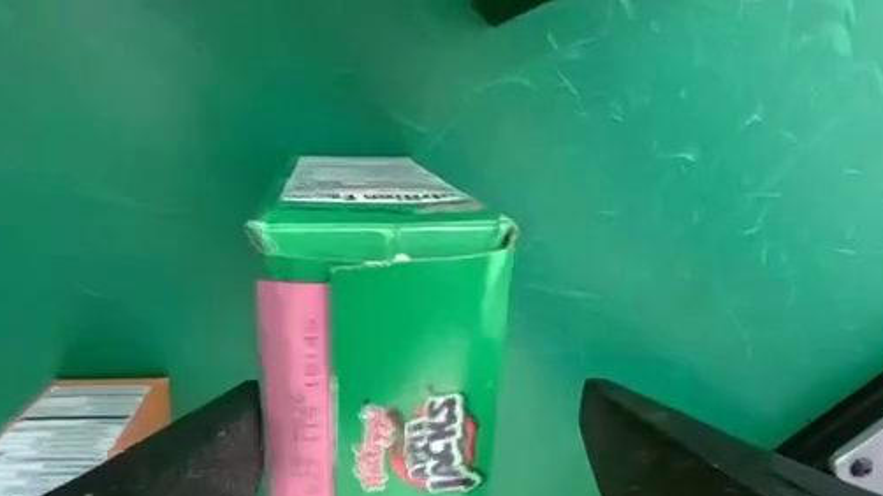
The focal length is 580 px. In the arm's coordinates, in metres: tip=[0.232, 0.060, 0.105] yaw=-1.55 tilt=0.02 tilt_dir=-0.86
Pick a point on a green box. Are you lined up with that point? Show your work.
Green box: pixel (380, 405)
Where the gripper would land: (441, 415)
Error right in the image ≈ -0.012 m
Error up in the image ≈ 0.007 m
Image right, in the arm's axes = (cos(yaw), sin(yaw)) = (cos(-1.55), sin(-1.55)) = (0.021, -1.000)
Image up, in the arm's axes = (-sin(yaw), cos(yaw)) = (1.000, 0.021)
Move = error right · image right + error up · image up = -0.012 · (0.021, -1.000) + 0.007 · (1.000, 0.021) = (0.007, 0.012) m
New position = tip + move = (0.232, 0.060) + (0.007, 0.012) = (0.239, 0.072) m
Length of the move = √(0.007² + 0.012²) = 0.014 m
Lined up (within 0.02 m)? 0.014 < 0.02, so yes
